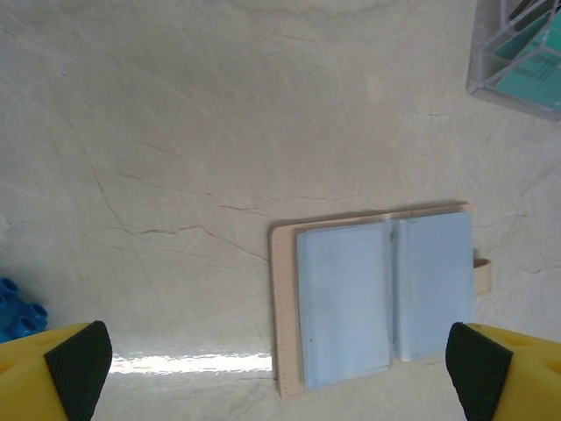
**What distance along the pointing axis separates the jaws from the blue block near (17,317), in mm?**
Around 37 millimeters

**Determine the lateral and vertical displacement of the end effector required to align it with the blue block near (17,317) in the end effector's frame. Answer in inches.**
4.1 inches left and 1.1 inches down

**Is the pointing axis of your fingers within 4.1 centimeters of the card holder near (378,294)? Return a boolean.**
False

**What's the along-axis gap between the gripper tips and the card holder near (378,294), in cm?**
Around 10.2 centimeters

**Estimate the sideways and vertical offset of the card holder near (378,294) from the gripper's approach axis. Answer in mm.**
64 millimeters right and 68 millimeters down

